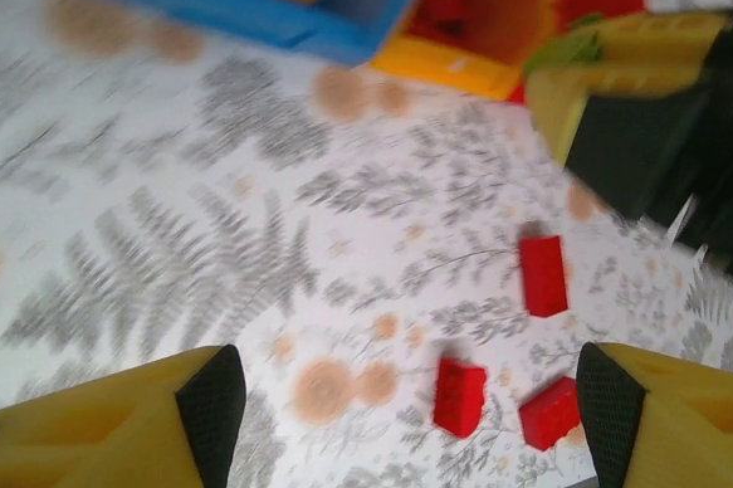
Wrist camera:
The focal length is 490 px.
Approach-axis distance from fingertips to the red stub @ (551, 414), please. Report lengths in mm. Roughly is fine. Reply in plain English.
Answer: The along-axis distance from the fingertips to the red stub @ (551, 414) works out to 208 mm.
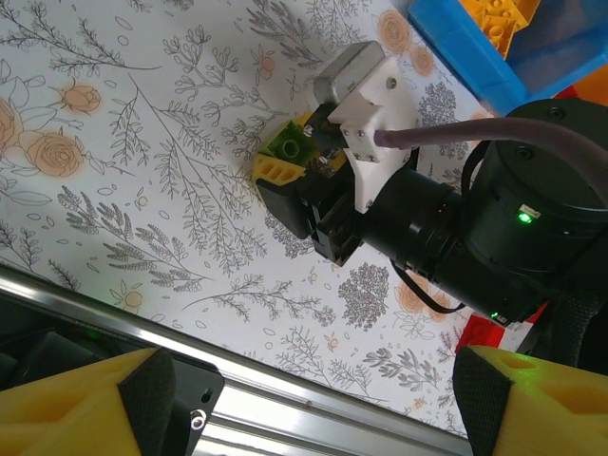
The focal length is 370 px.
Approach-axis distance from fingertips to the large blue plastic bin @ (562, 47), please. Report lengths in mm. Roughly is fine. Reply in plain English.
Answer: The along-axis distance from the fingertips to the large blue plastic bin @ (562, 47) works out to 324 mm.
